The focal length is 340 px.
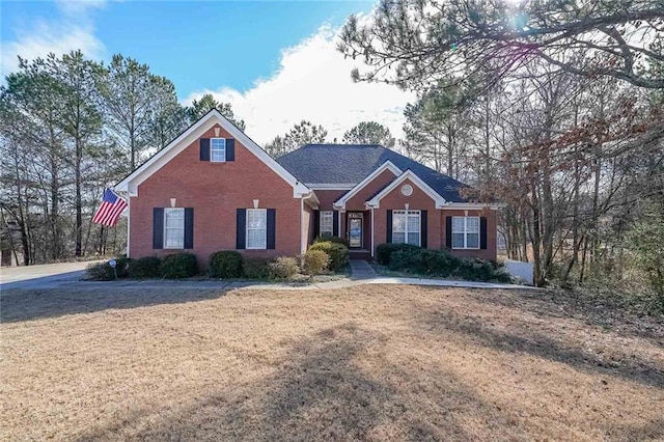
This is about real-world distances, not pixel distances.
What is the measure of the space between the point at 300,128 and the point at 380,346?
4152 cm

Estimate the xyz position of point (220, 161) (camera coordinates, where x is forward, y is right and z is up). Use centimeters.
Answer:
(1421, -464, 248)

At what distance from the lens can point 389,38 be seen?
6.14 metres

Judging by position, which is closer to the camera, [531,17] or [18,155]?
[531,17]

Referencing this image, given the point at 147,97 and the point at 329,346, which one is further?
the point at 147,97

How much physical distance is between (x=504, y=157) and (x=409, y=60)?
277cm

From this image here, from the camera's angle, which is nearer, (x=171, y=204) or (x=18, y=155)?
(x=171, y=204)

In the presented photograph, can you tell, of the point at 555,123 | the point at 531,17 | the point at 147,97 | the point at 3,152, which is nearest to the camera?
the point at 531,17

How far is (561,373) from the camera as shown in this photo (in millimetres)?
5227

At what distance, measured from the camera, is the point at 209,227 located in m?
14.1

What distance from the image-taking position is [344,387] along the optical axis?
14.3 ft

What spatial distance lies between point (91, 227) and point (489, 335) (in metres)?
32.4

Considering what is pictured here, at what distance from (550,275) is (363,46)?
15558mm

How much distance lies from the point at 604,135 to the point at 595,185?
40.1ft

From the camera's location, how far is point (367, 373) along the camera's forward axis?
4.80m

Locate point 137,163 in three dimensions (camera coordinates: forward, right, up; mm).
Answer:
(28141, -16009, 4739)

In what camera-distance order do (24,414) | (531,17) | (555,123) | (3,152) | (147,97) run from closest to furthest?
(24,414)
(531,17)
(555,123)
(3,152)
(147,97)

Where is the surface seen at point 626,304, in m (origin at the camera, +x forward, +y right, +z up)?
(11.18, 9.62, -2.73)

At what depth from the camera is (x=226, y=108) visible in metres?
32.2

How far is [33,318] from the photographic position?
7836mm

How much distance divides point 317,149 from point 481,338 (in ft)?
66.1

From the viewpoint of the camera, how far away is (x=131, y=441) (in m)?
3.23

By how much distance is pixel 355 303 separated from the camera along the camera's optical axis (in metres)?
9.18
